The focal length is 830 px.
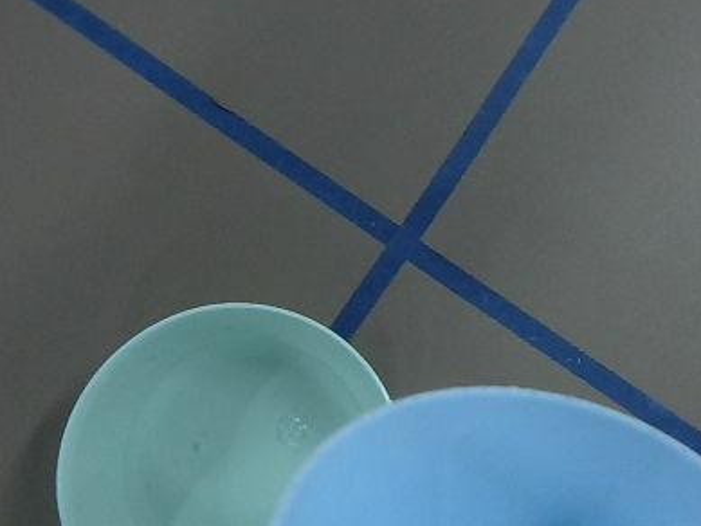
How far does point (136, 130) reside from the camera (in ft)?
1.175

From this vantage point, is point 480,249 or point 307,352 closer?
point 307,352

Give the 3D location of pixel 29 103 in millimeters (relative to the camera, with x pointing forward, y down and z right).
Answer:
(361, -66, -133)

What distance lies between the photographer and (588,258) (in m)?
0.345

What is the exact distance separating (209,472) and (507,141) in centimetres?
18.4

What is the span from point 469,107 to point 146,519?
0.214m

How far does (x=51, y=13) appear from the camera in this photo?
36.7cm

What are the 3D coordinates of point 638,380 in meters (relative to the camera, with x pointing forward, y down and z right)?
(0.336, 0.049, 0.120)

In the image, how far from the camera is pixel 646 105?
0.354 m

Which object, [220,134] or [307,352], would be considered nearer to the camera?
[307,352]

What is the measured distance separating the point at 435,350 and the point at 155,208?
13.0 cm

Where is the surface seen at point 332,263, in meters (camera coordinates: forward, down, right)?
(0.348, 0.000, -0.007)

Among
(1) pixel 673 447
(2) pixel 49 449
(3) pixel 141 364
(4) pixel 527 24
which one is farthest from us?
(4) pixel 527 24

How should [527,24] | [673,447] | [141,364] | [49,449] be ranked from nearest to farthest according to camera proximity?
[673,447] < [141,364] < [49,449] < [527,24]

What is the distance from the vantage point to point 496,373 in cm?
33.9

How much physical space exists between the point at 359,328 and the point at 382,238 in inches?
1.53

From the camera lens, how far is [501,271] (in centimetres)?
34.5

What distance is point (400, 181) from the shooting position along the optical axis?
0.352 meters

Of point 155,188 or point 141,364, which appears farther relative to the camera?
point 155,188

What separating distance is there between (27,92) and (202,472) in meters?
0.174

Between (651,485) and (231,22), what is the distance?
0.934ft

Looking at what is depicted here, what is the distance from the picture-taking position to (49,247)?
351 mm

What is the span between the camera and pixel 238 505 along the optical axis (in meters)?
0.330
